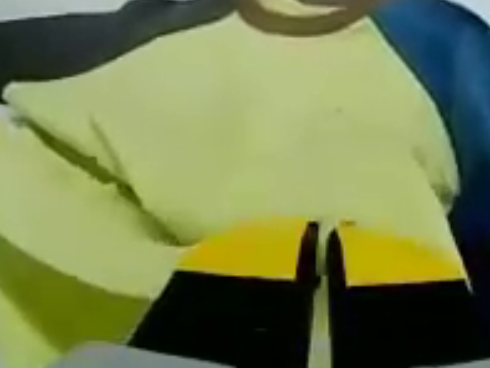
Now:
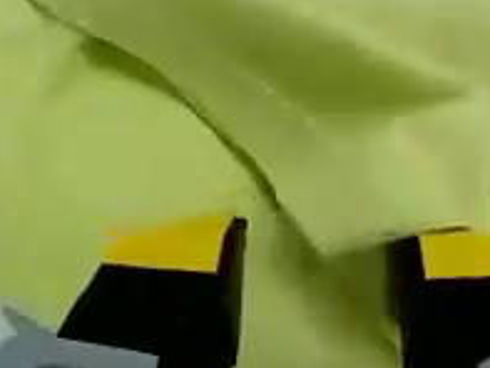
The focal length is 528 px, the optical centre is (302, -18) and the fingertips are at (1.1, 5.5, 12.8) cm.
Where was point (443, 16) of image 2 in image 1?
[325, 203]
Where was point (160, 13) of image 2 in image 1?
[120, 250]
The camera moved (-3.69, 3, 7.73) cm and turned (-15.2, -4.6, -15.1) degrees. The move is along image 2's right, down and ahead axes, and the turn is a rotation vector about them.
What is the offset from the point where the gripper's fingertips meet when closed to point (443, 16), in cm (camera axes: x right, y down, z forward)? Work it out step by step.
Same point in image 1: (325, 203)
Lens distortion: noticeable, but triangulation still works here
Without the rotation = (325, 203) rotated by (15.2, 4.6, 15.1) degrees = (327, 57)
Shift in x = 327 - 443 = -116 px
Pixels from centre = 327 - 302 = 25 px
Depth = (focal length * move right - pixels from centre * move ahead) / shift = (528 * (-3.69) - 25 * 7.73) / (-116) = (-1948.32 - 193.25) / (-116) = -2141.57 / (-116) = 18.5 cm
Right of the camera ~ 5.1 cm
Down from the camera ~ 1.2 cm
Offset = (right, down, depth) - fingertips = (5.1, 1.2, 18.5) - (1.1, 5.5, 12.8) = (4.0, -4.3, 5.7) cm
Between the fingers? no
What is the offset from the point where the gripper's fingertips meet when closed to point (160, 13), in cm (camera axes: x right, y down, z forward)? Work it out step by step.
Same point in image 1: (120, 250)
Lens distortion: too large to triangulate
Estimated depth ~ 16.6 cm
Right of the camera = (x - centre x) * depth / focal length = (160 - 302) * 16.6 / 528 = -4.5 cm
Down from the camera = (y - centre y) * depth / focal length = (13 - (-18)) * 16.6 / 528 = 1.0 cm
Offset = (right, down, depth) - fingertips = (-4.5, 1.0, 16.6) - (1.1, 5.5, 12.8) = (-5.6, -4.5, 3.8) cm
Between the fingers? no
